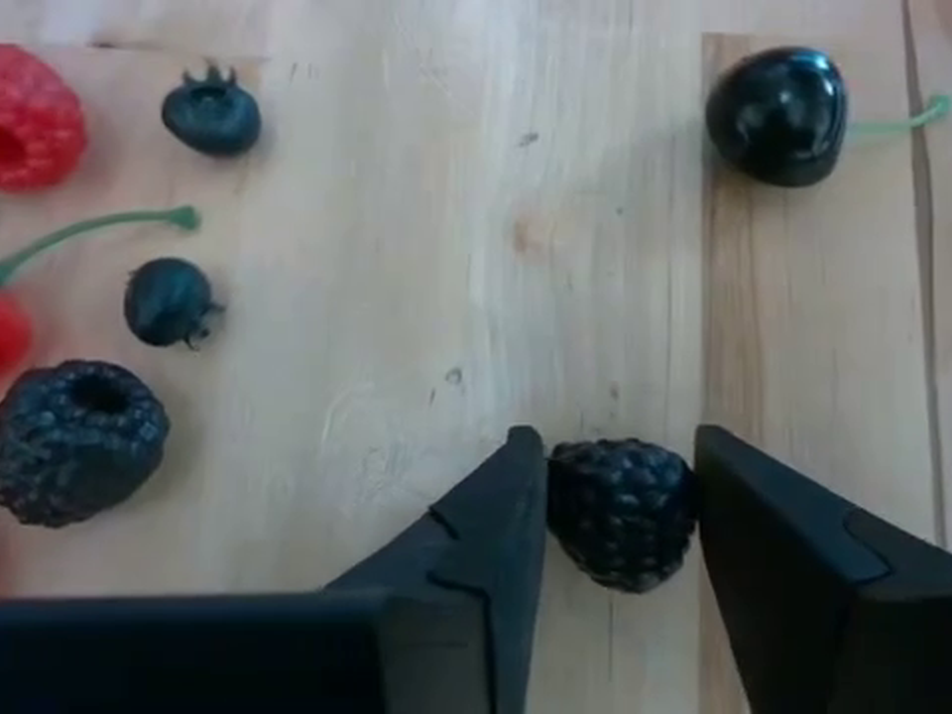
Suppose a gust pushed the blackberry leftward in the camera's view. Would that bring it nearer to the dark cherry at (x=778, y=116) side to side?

no

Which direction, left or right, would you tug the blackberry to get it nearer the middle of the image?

left

